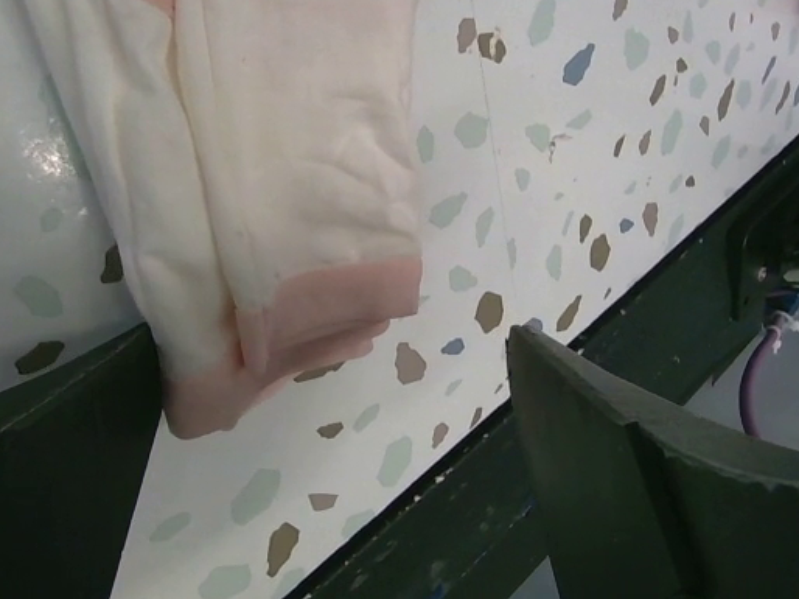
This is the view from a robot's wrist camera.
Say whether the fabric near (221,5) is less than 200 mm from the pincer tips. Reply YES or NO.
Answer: YES.
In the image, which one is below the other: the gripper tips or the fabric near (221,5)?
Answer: The gripper tips.
